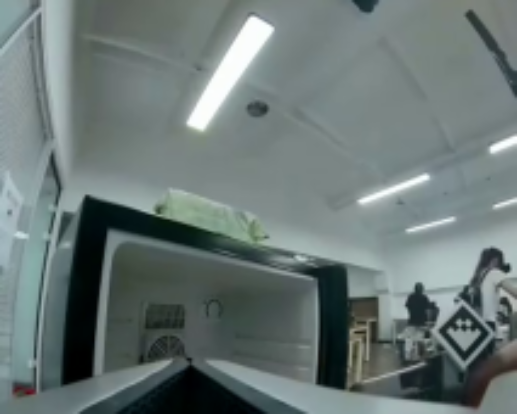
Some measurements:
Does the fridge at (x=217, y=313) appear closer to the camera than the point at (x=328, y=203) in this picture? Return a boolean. true
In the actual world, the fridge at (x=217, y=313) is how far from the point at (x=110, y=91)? approx. 3.09 m
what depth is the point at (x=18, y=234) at approx. 0.91 m
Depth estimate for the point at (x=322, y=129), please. approx. 3.67 m
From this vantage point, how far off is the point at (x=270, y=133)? approx. 3.62 m
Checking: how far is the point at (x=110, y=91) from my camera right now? approx. 2.36 m
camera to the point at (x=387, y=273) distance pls approx. 6.18 m
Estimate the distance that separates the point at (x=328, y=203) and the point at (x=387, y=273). approx. 2.87 m
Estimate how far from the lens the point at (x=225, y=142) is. approx. 3.62 m
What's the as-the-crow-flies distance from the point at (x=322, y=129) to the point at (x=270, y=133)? approx. 0.82 m
